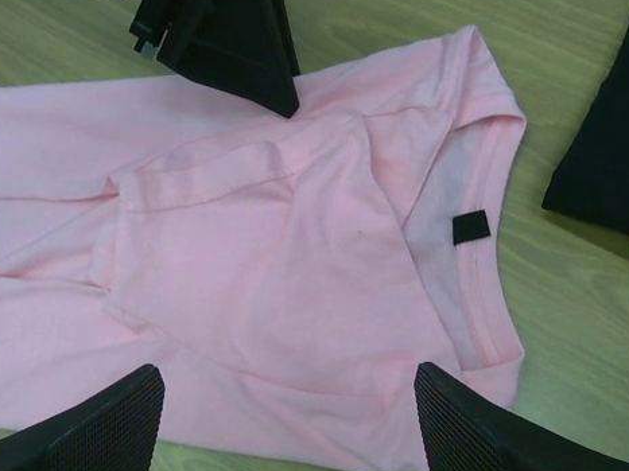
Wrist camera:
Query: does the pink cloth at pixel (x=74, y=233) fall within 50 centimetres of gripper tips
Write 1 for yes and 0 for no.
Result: 1
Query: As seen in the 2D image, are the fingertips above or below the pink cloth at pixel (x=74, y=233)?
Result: below
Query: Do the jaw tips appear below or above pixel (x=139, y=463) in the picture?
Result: above
